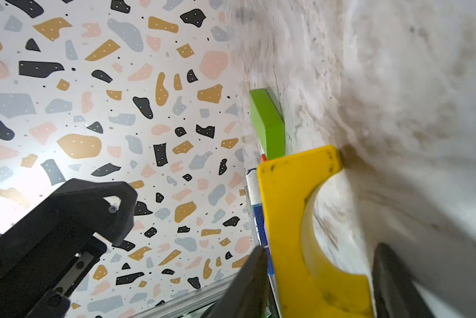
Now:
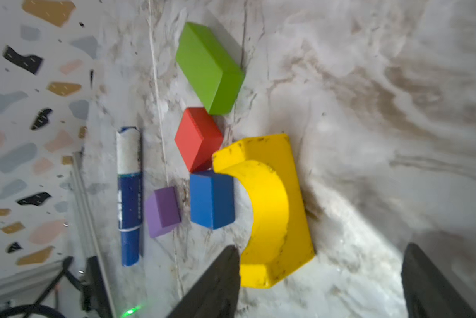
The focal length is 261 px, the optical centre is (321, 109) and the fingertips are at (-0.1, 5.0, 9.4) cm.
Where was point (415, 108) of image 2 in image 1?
[359, 143]
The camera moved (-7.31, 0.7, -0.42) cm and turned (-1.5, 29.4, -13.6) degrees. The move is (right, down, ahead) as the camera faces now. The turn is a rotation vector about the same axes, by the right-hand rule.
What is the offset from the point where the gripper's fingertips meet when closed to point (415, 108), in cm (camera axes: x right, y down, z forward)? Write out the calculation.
Match in image 1: (359, 143)
Lens distortion: small
Without the rotation = (359, 143) rotated by (1.5, -29.4, 13.6) degrees = (212, 130)
Disparity in x = 212 - 415 = -203 px
Pixels from centre = 212 - 321 = -109 px
Depth = (focal length * move right - pixels from centre * move ahead) / disparity = (261 * (-7.31) - (-109) * (-0.42)) / (-203) = (-1907.91 - 45.78) / (-203) = -1953.69 / (-203) = 9.6 cm
Right of the camera = (x - centre x) * depth / focal length = (415 - 321) * 9.6 / 261 = 3.5 cm
Down from the camera = (y - centre y) * depth / focal length = (108 - 109) * 9.6 / 261 = 0.0 cm
From the fingertips = (right, down, depth) - fingertips = (3.5, 0.0, 9.6) - (-0.1, 5.0, 9.4) = (3.6, -5.0, 0.2) cm
Would closing now pinch that exact spot? no
